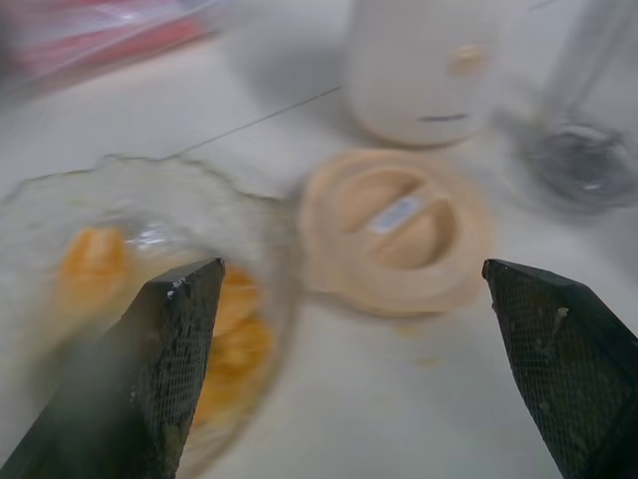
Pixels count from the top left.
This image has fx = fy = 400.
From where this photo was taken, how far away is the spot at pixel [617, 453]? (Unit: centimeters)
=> 5.8
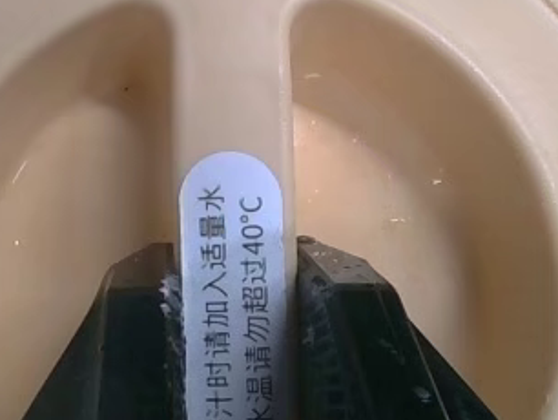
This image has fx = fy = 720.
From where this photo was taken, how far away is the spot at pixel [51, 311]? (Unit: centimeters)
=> 10.8
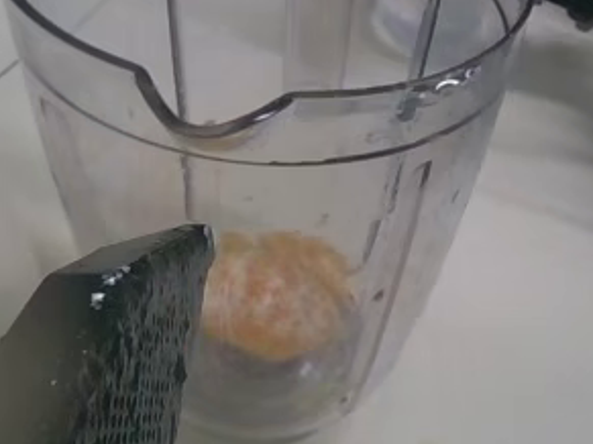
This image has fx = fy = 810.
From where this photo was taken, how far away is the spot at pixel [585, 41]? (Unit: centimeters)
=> 48.8
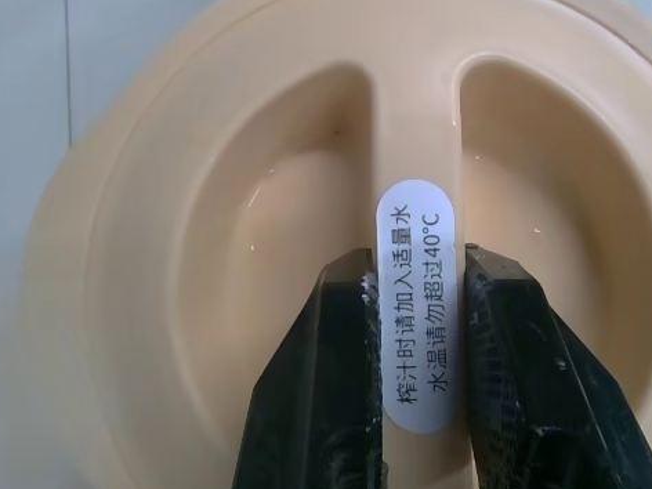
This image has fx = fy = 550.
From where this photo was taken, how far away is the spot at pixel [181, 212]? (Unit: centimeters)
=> 10.5
